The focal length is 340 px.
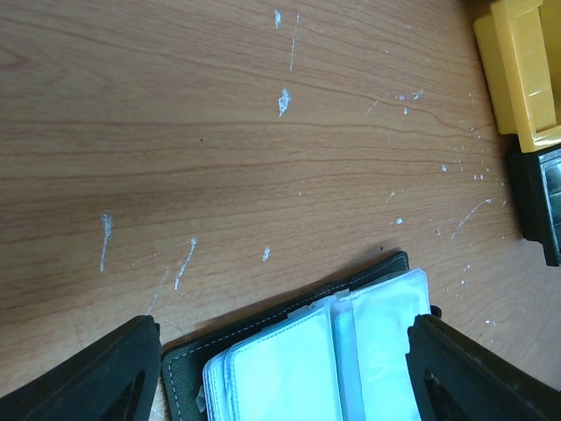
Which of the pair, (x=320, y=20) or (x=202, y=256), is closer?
(x=202, y=256)

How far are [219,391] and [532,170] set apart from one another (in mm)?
313

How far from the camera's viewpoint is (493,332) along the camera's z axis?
0.307 meters

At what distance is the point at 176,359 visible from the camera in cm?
12.6

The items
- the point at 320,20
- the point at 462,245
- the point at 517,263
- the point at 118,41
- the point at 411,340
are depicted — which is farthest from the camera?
the point at 517,263

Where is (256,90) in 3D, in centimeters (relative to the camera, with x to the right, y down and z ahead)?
(-0.9, -5.3, 15.1)

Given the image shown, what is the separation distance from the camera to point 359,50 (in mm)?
194

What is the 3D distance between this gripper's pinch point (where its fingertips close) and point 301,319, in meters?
0.059

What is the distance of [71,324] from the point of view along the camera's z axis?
0.357 ft

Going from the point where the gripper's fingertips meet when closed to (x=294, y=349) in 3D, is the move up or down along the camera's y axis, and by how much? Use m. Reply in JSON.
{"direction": "down", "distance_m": 0.025}

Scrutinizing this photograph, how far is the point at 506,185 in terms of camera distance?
0.323 meters

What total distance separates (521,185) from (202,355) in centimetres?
32.4

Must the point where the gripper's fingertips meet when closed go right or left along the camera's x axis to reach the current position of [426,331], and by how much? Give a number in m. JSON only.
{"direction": "right", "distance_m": 0.035}

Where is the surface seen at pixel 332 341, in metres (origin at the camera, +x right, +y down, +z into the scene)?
(0.027, 0.064, 0.169)

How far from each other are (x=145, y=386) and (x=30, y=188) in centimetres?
6.7

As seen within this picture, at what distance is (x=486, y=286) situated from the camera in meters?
0.298

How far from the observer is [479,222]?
0.289 metres

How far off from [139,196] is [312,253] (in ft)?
0.286

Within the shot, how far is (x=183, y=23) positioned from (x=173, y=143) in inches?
1.85

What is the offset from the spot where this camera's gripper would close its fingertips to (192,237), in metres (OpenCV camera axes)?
(-0.034, -0.025, 0.038)

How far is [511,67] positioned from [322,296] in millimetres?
231

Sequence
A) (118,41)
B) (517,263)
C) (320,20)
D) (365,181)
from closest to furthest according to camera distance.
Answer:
1. (118,41)
2. (320,20)
3. (365,181)
4. (517,263)

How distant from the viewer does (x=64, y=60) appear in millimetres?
107

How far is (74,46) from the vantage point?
0.109 metres

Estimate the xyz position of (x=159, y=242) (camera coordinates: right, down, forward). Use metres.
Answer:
(-0.043, 0.011, 0.126)

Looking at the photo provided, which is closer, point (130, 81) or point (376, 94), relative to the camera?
point (130, 81)

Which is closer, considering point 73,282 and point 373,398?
point 73,282
